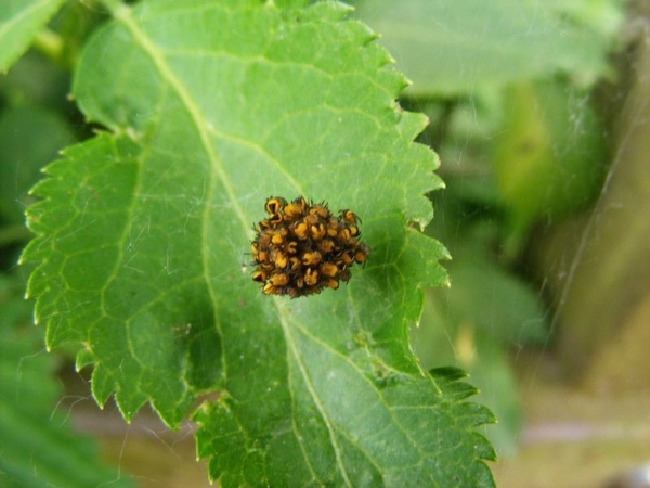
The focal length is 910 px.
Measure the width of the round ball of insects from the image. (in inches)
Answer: 0.5 inches
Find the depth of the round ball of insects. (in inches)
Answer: 3.8 inches
